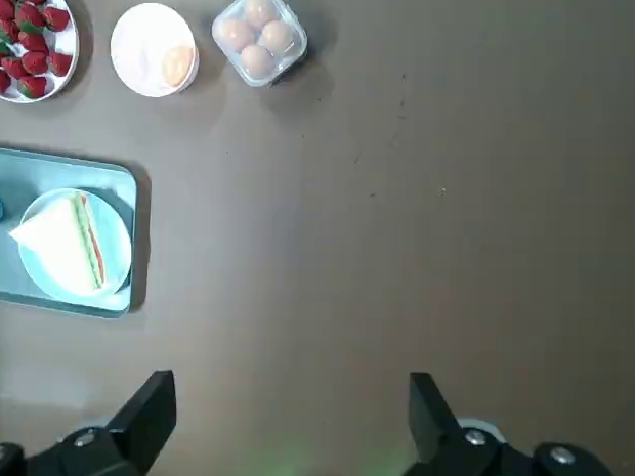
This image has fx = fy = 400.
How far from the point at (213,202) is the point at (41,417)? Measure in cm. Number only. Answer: 50.8
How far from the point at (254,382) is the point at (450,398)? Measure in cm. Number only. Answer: 31.7
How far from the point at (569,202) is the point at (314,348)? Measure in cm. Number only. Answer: 43.5
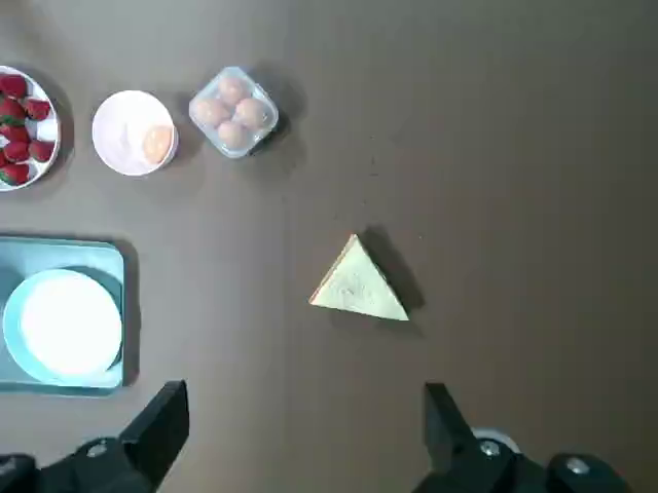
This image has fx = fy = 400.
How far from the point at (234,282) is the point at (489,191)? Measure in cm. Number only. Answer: 41.7
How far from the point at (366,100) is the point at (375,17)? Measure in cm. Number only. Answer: 12.0
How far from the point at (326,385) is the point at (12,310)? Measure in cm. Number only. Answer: 49.6
